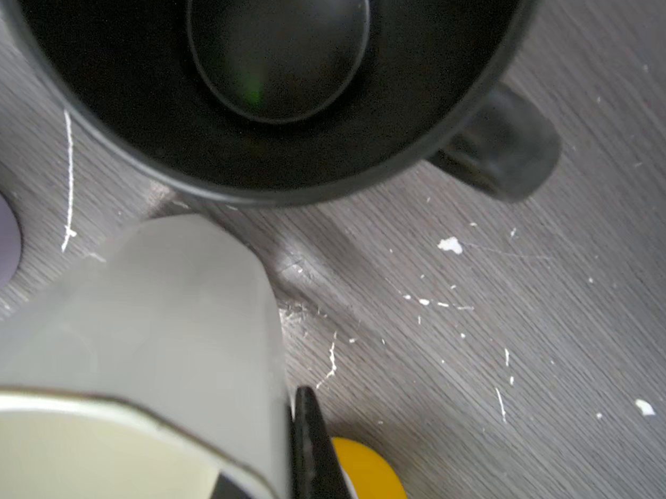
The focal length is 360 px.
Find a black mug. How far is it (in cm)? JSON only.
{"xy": [275, 32], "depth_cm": 13.7}
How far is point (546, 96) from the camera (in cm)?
14.3
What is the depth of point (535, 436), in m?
0.187
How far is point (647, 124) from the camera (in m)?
0.145
